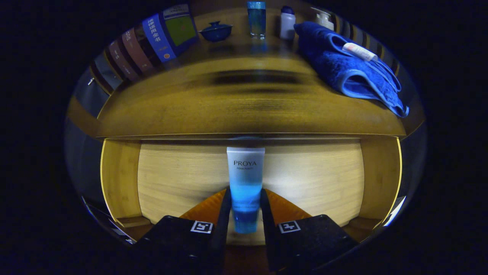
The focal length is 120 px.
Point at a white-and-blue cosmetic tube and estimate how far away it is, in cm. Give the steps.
Position in the image: (245, 179)
Endpoints: (230, 190), (261, 191)
Apparent span = sqrt((261 - 230)^2 + (191 - 190)^2) = 31 px
True span: about 3.2 cm
Depth = focal length * true span / apparent span = 120 * 3.2 / 31 = 12.4 cm
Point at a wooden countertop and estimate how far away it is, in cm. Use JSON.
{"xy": [228, 107], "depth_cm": 9.3}
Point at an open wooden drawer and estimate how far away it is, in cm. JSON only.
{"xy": [175, 179], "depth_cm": 19.3}
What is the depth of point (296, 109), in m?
0.09
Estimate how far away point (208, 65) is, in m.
0.12
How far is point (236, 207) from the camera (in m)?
0.12
